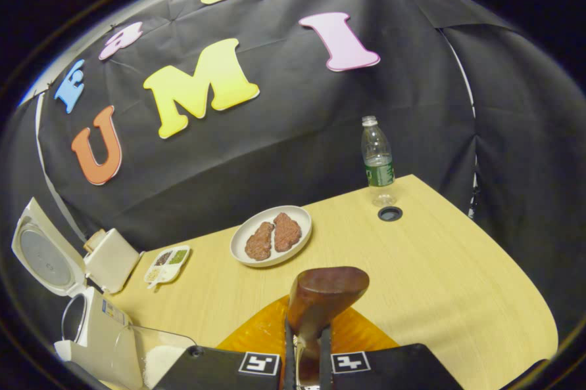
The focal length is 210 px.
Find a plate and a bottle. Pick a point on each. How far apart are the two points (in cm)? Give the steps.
Plate: at (298, 214), depth ≈ 51.4 cm
Bottle: at (373, 142), depth ≈ 37.9 cm
Difference across the image ≈ 22.2 cm
Depth difference = 51.4 - 37.9 = 13.5 cm
Straight-line distance = √(difference across the image² + depth difference²) = √(22.2² + 13.5²) = 26.0 cm
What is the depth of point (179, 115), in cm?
51.9
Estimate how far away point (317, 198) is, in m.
0.680
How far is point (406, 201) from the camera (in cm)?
43.5
